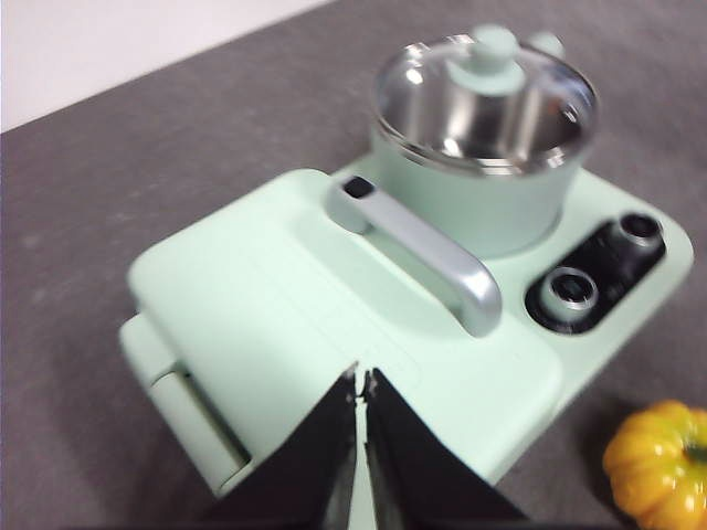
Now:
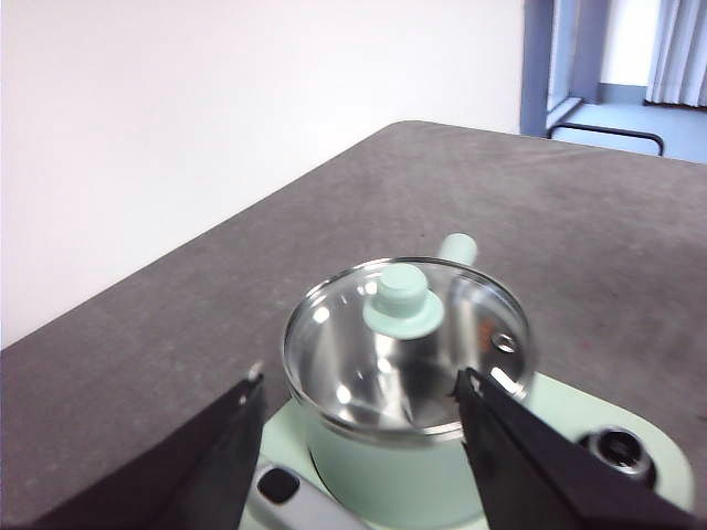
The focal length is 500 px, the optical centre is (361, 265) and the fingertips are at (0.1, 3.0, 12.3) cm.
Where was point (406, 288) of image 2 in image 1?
[499, 47]
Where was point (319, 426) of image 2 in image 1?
[397, 158]
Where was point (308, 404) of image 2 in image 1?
[391, 136]
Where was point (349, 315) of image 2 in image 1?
[435, 83]
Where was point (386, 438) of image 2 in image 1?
[453, 166]
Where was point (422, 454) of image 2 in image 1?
[478, 182]
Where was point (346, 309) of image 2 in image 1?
[433, 78]
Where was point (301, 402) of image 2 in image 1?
[385, 137]
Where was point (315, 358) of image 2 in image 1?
[399, 109]
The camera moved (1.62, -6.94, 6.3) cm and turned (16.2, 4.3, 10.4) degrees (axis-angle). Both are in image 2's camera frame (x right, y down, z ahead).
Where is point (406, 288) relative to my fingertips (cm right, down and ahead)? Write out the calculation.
Match in image 1: (499, 47)
Lens distortion: small
Corrected for the turn = (499, 47) rotated by (-16.2, -4.3, -10.4) degrees = (425, 186)
Disparity in y = 186 − 288 = -102 px
Pixels from centre = 186 − 265 = -79 px
Depth = (focal length × move down − pixels from centre × move ahead) ÷ disparity = (500 × (-6.94) − (-79) × 6.3) ÷ (-102) = (-3470 − (-497.7)) ÷ (-102) = -2972.3 ÷ (-102) = 29.1 cm
Right of the camera = (x − centre x) × depth ÷ focal length = (406 − 361) × 29.1 ÷ 500 = 2.6 cm
Down from the camera = (y − centre y) × depth ÷ focal length = (288 − 265) × 29.1 ÷ 500 = 1.3 cm
Offset = (right, down, depth) − fingertips = (2.6, 1.3, 29.1) − (0.1, 3.0, 12.3) = (2.5, -1.7, 16.8) cm
Would closing now pinch that exact spot? no
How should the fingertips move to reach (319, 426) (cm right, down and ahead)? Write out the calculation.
Match in image 1: (397, 158)
Lens distortion: small
Corrected for the turn = (397, 158) rotated by (-16.2, -4.3, -10.4) degrees = (352, 299)
Disparity in y = 299 − 426 = -127 px
Pixels from centre = 299 − 265 = 34 px
Depth = (focal length × move down − pixels from centre × move ahead) ÷ disparity = (500 × (-6.94) − 34 × 6.3) ÷ (-127) = (-3470 − 214.2) ÷ (-127) = -3684.2 ÷ (-127) = 29.0 cm
Right of the camera = (x − centre x) × depth ÷ focal length = (319 − 361) × 29.0 ÷ 500 = -2.4 cm
Down from the camera = (y − centre y) × depth ÷ focal length = (426 − 265) × 29.0 ÷ 500 = 9.3 cm
Offset = (right, down, depth) − fingertips = (-2.4, 9.3, 29.0) − (0.1, 3.0, 12.3) = (-2.5, 6.3, 16.7) cm
Would closing now pinch that exact spot? no
